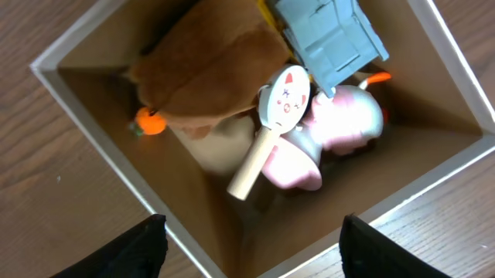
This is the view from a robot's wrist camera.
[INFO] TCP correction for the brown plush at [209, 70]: Left by 2.4cm, up by 4.3cm
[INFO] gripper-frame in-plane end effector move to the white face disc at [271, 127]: Right by 1.5cm, up by 0.5cm
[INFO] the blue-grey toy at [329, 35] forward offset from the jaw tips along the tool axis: 10.0cm
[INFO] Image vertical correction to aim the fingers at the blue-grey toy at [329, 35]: Up
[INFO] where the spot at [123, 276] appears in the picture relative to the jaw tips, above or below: Below
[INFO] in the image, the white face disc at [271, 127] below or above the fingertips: Above
